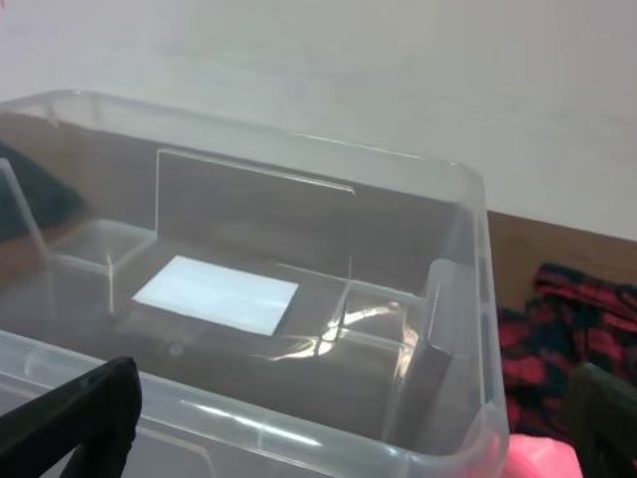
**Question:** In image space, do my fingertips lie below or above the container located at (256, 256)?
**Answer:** below

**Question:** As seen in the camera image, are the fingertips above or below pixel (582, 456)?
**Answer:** above

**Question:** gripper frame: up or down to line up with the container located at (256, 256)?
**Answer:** down

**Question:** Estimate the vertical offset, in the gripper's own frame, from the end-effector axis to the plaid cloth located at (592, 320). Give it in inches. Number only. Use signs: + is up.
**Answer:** -5.2

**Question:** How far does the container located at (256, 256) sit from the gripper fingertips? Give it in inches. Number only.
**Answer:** 12.8

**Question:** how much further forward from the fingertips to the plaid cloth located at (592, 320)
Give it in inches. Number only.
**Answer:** 8.4

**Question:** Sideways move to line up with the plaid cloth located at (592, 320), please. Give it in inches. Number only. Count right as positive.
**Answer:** +7.5

